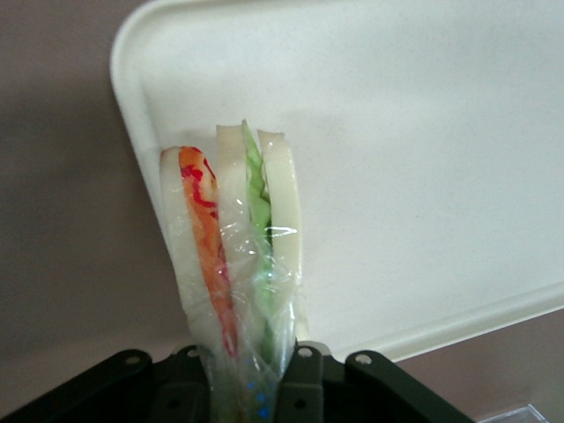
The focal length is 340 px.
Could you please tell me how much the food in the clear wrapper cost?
Sorry, the photo can't tell me its price.
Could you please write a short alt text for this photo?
Gripper holding a wrapped sandwich over a white tray
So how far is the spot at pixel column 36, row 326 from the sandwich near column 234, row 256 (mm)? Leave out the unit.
170
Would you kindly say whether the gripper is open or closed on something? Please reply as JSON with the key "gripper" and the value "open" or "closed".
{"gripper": "closed"}
